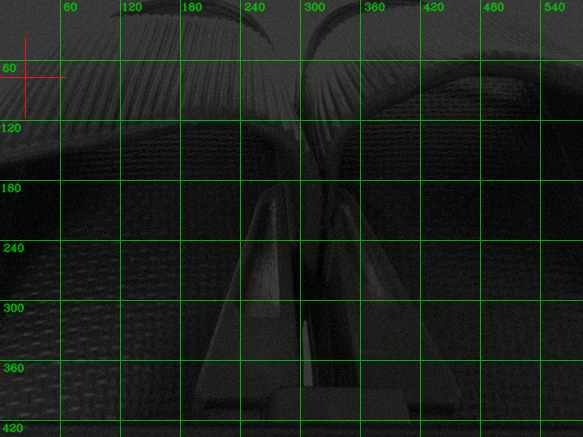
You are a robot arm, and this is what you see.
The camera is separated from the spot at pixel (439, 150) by 0.154 metres.
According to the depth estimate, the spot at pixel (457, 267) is 0.136 metres from the camera.
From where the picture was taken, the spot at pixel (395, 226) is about 0.145 metres away.
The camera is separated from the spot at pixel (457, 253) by 0.140 metres.
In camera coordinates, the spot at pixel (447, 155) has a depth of 0.155 metres.
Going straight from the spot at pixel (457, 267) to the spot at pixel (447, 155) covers 0.045 metres.
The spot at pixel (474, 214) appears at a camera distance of 0.148 metres.
